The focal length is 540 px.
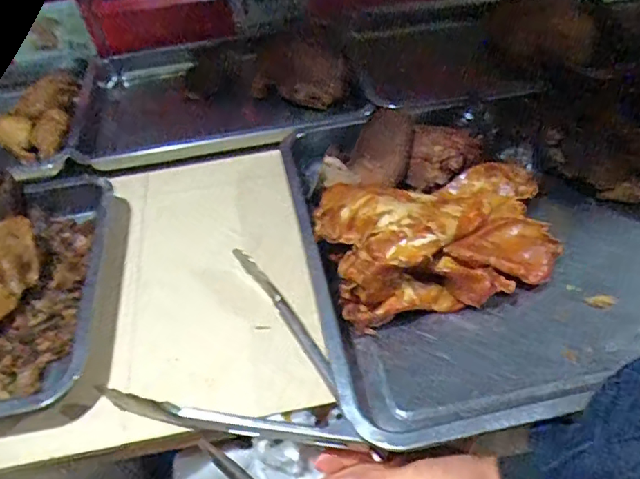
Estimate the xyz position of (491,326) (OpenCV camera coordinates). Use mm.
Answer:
(147, 75, 464)

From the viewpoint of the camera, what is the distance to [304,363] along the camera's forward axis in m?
0.450

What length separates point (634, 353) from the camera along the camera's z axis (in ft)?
1.443

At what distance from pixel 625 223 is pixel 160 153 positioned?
1.703ft

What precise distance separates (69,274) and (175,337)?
123 millimetres

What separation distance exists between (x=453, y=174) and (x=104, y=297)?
0.358 metres

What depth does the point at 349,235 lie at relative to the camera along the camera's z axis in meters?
0.476

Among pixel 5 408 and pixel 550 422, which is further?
pixel 5 408

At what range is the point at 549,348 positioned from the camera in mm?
447

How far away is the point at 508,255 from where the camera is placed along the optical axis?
19.00 inches

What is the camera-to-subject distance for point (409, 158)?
57.4 centimetres

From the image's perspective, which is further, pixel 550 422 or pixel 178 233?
pixel 178 233

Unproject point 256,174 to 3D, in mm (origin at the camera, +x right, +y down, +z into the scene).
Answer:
(-75, -76, 632)

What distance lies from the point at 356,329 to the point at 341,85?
34.7 centimetres

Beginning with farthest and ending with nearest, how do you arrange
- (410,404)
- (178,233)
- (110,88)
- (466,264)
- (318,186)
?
(110,88) > (178,233) > (318,186) > (466,264) > (410,404)

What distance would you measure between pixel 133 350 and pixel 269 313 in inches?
5.06

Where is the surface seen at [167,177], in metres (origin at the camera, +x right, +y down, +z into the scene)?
(-0.181, -0.074, 0.642)

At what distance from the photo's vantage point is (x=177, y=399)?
45.8cm

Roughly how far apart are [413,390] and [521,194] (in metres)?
0.232

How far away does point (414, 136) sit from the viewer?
592 millimetres

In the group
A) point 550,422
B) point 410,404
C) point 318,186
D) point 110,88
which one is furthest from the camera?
point 110,88

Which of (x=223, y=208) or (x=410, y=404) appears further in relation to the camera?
(x=223, y=208)

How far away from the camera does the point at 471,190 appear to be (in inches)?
20.82
